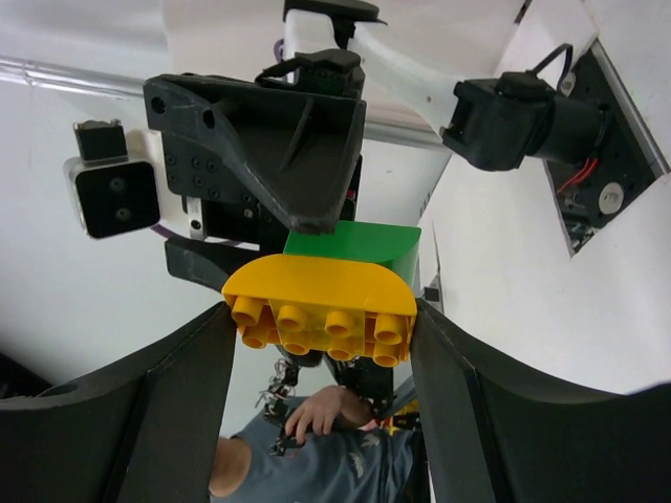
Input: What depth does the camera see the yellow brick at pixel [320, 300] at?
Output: That's 13.1cm.
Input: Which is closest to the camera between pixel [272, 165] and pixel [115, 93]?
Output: Pixel [272, 165] is the nearer one.
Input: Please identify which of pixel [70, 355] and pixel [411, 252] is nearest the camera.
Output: Pixel [411, 252] is closer.
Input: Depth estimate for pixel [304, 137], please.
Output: It's about 17.8cm away.
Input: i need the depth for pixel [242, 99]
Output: Looks like 18.8cm.
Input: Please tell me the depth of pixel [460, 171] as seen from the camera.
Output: 80.7cm, roughly.
